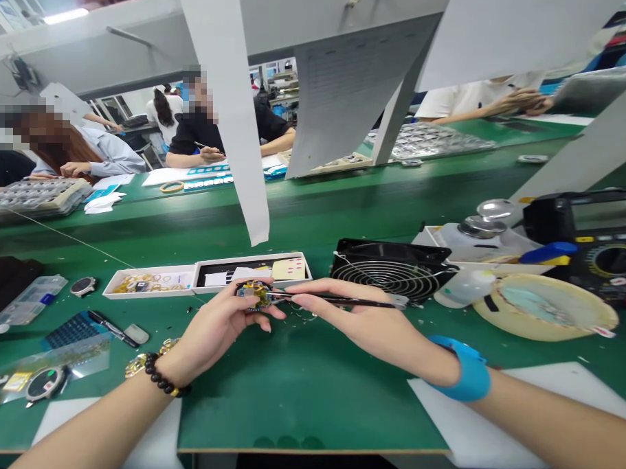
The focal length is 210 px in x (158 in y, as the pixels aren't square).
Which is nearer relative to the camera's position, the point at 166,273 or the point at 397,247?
the point at 397,247

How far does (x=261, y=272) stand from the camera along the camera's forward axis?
0.389 metres

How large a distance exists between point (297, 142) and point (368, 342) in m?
0.396

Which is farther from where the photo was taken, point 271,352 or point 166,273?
point 166,273

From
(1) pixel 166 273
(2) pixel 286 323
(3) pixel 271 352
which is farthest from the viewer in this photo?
(1) pixel 166 273

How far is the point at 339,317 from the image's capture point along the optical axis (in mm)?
224

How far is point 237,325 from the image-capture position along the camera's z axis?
252 mm

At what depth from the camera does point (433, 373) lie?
0.224m

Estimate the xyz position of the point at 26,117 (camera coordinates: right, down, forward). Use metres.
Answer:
(-0.966, -0.556, 0.475)

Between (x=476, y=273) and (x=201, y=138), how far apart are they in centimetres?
105.2

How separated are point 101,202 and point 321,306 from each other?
85.0 cm

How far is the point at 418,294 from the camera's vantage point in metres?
0.337

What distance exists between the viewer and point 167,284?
347mm

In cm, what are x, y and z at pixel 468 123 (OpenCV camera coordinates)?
(57.1, -58.1, 112.8)

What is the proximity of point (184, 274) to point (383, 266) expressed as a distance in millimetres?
340

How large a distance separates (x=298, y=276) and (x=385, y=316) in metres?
0.165

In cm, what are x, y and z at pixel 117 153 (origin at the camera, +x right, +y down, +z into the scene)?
(-90.2, -52.1, 78.9)

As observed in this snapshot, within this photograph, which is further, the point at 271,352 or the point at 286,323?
the point at 286,323

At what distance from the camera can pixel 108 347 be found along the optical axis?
0.793 feet

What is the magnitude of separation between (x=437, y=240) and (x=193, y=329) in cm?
38.4

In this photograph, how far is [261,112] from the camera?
2.752 ft

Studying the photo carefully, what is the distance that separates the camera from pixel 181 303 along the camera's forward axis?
1.045ft

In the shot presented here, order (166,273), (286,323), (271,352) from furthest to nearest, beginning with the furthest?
(166,273), (286,323), (271,352)
